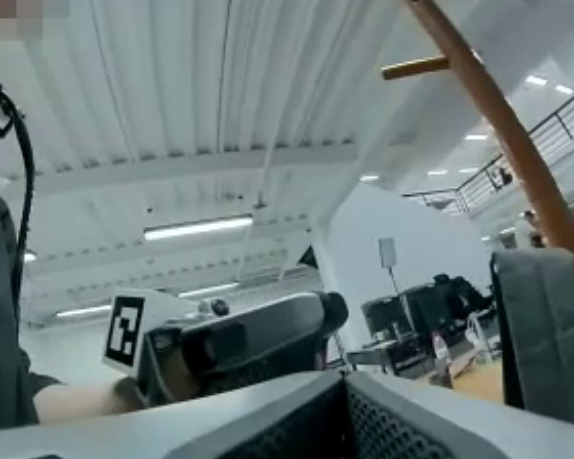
How far is pixel (507, 277) from me, looking through this camera in m?
=> The camera is 0.19m from pixel (507, 277).
What's the z-distance of pixel (244, 287) from the camera in m?
=> 5.02m, roughly.
Estimate depth: pixel (558, 85). [m]
=> It's roughly 3.82m from the lens.
What depth would a depth sensor at the camera report for pixel (97, 185) in m?
=> Its depth is about 2.52m.
How far does pixel (271, 224) lie from the point of view of this shot in m?
=> The camera is 4.43m from pixel (271, 224).
quick check: pixel (343, 50) or pixel (324, 130) closer to cam?
=> Closer: pixel (343, 50)
